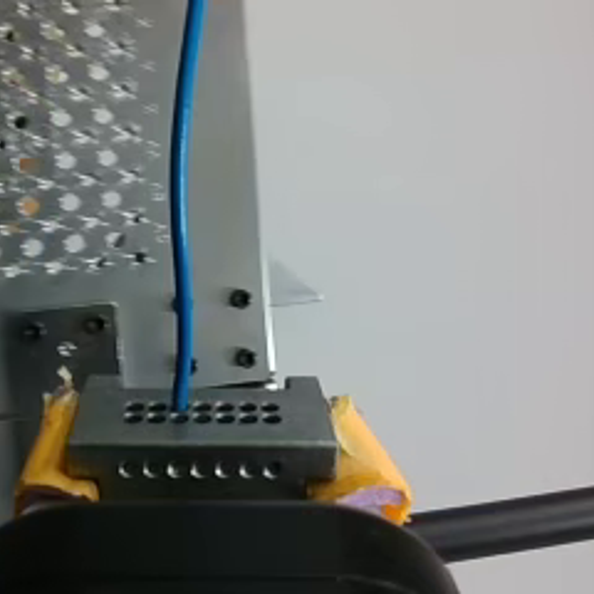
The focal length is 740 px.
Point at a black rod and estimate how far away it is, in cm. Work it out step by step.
Location: (568, 506)
Edges: (559, 493), (567, 542)
Apparent size = √((567 − 559)² + (542 − 493)²) = 50 px
Actual size ≈ 2.7 cm
Depth = focal length × actual size ÷ apparent size = 740 × 2.7 ÷ 50 = 40.0 cm
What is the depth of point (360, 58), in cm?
39.4
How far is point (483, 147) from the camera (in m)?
0.41
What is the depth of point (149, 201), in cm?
36.3
